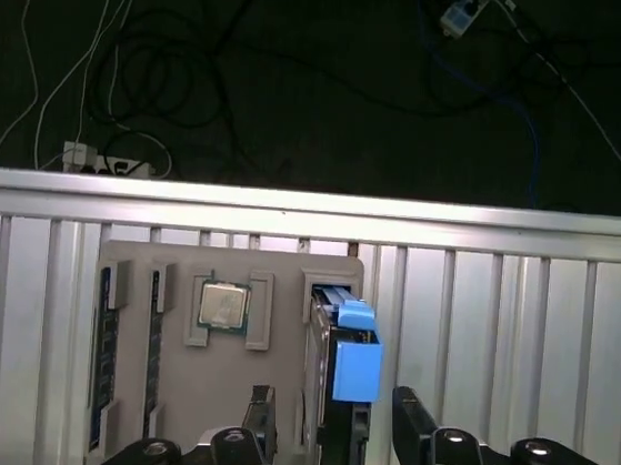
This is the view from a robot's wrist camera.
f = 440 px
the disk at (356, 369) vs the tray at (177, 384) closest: the disk
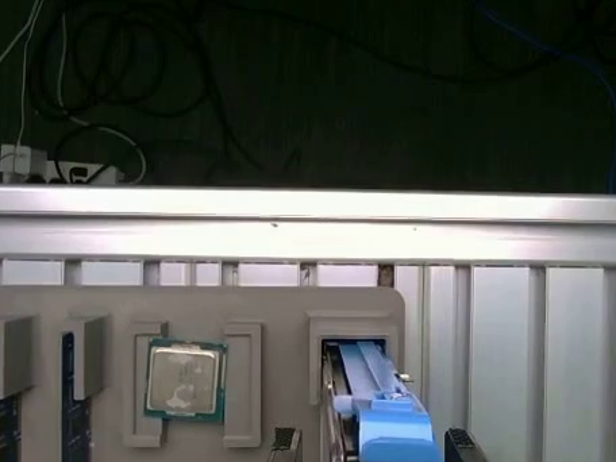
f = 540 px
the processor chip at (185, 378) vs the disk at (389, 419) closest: the disk
